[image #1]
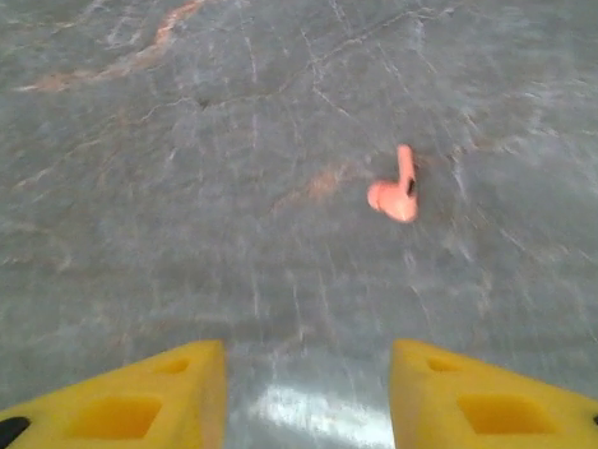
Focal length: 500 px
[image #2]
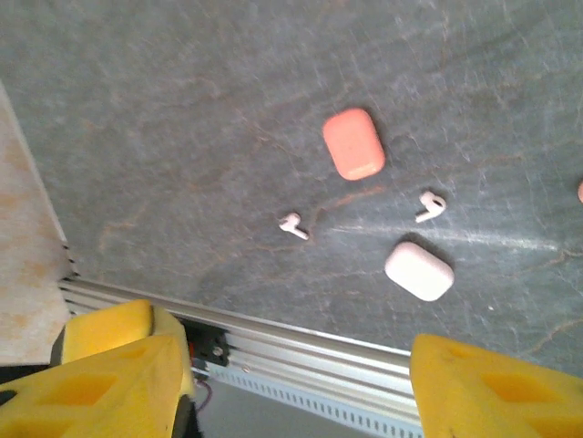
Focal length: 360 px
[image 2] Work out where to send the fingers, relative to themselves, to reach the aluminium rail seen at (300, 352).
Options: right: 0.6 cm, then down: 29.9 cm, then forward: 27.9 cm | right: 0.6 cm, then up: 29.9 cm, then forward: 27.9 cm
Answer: right: 0.6 cm, then down: 29.9 cm, then forward: 27.9 cm
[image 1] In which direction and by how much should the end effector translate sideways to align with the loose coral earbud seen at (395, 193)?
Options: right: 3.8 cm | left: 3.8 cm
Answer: right: 3.8 cm
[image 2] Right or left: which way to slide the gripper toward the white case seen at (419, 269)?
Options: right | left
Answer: right
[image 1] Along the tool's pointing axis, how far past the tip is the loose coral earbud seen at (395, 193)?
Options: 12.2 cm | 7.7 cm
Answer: 12.2 cm
